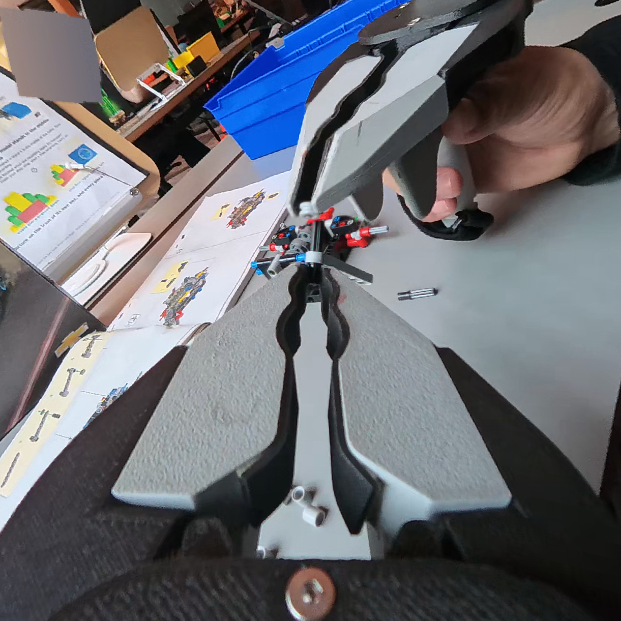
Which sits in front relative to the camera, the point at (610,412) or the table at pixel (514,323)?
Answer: the point at (610,412)
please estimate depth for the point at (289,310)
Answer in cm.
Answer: 10.8 cm
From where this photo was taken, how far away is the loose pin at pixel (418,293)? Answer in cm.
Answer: 25.8 cm
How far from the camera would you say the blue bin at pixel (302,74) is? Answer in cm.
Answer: 49.7 cm
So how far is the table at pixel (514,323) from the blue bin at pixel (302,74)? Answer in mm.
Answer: 425 mm
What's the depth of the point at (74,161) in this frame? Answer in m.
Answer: 0.569 m
